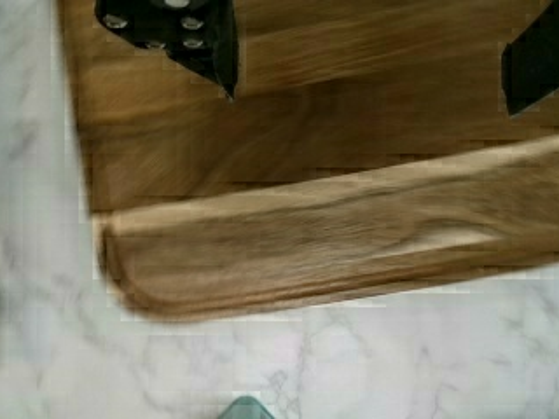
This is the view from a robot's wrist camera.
Q1. Give the depth of the surface at (126, 295) relative to the camera.
A. 7.8 in
B. 15.2 in
C. 4.0 in
D. 2.1 in
A1. B.

Q2. Checking: how far is the surface at (451, 41) from my camera right now?
A. 16.2 in
B. 3.6 in
C. 7.6 in
A2. A.

Q3. What's the range from the camera to the surface at (374, 75)?
A. 16.0 in
B. 5.6 in
C. 27.1 in
D. 9.4 in
A3. A.

Q4. Looking at this photo, what's the depth of the surface at (364, 364)?
A. 8.7 in
B. 15.6 in
A4. B.

Q5. What's the range from the camera to the surface at (322, 322)?
A. 30.2 in
B. 8.2 in
C. 15.7 in
A5. C.

Q6. What's the depth of the surface at (222, 152) in this frame?
A. 69.4 in
B. 33.0 in
C. 15.6 in
A6. C.

